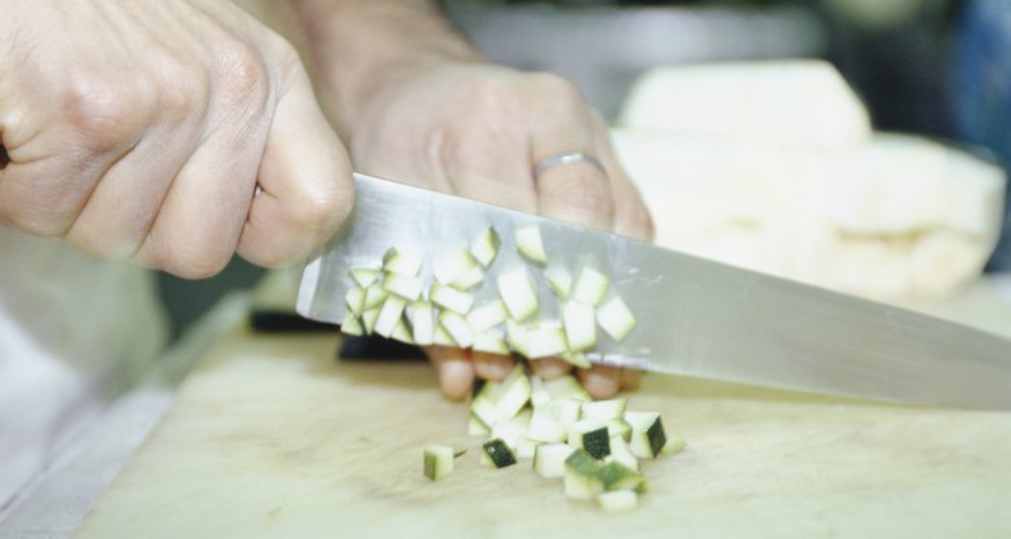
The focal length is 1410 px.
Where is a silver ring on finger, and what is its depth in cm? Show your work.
Pixel: (568, 161)
Endpoints: (534, 167), (603, 163)
Apparent size = √((603 − 534)² + (167 − 163)²) = 69 px
Actual size ≈ 2.1 cm
Distance from the camera = focal length × actual size ÷ apparent size = 1410 × 2.1 ÷ 69 = 42.9 cm
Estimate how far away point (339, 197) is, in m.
0.355
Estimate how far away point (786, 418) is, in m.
0.393
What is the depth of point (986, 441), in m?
0.379
